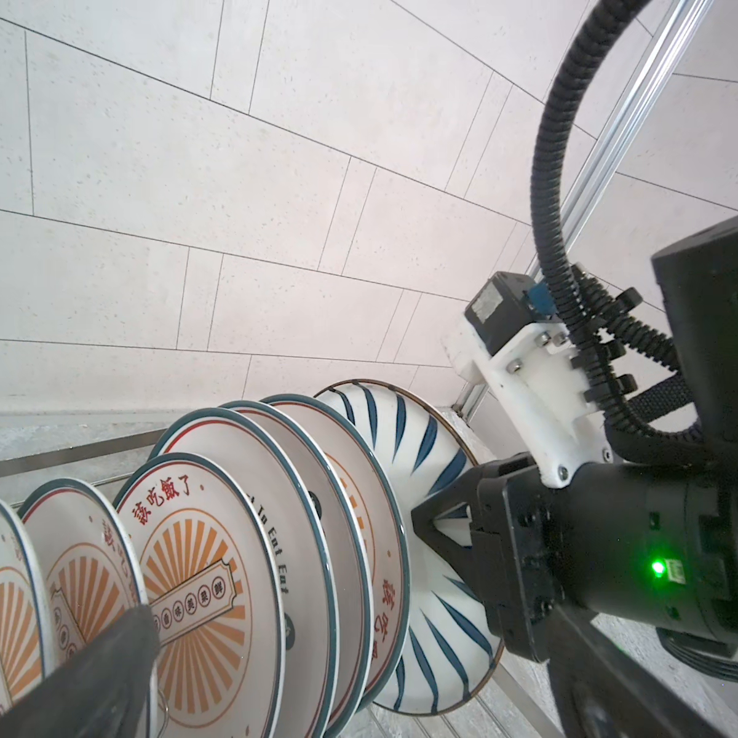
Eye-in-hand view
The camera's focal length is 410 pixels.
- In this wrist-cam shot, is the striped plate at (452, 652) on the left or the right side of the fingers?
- right
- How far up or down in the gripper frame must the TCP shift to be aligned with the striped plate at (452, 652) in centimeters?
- 14.5 centimeters down
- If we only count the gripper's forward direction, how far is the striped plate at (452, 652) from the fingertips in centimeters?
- 8.9 centimeters
